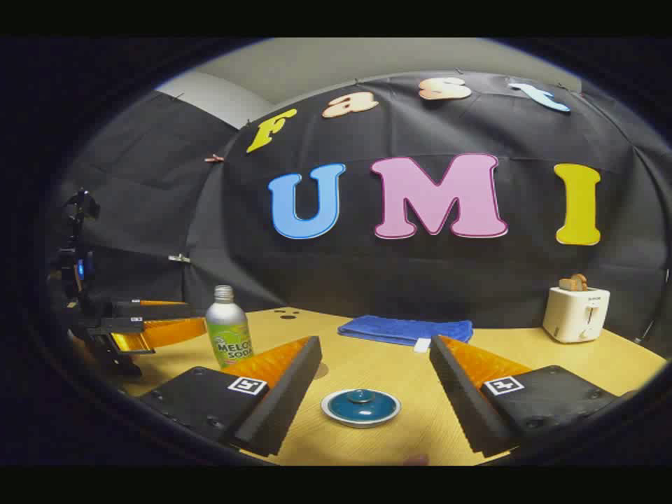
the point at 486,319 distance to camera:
0.44 m
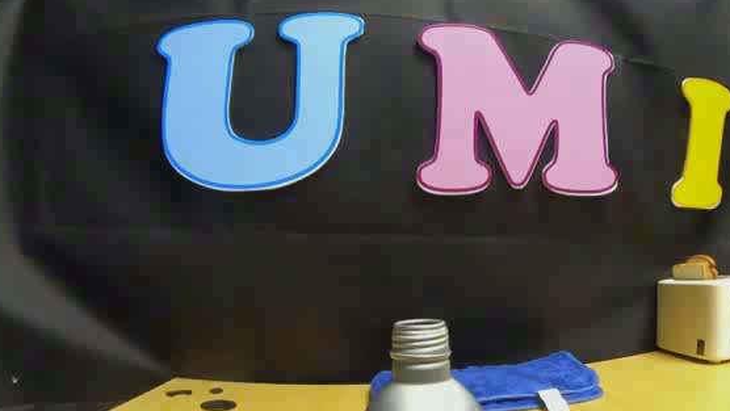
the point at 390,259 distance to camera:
0.66 m
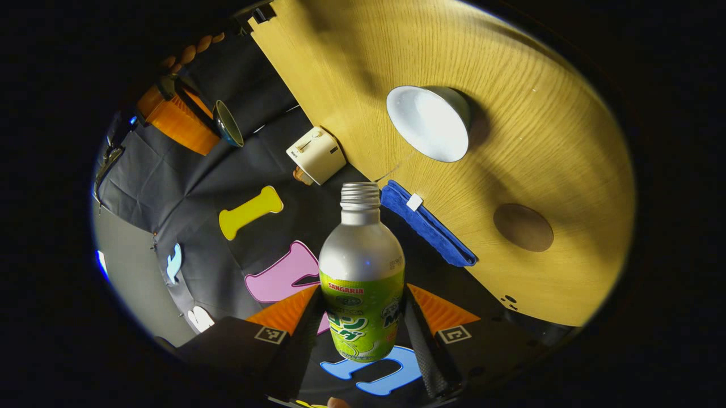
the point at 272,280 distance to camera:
0.58 m
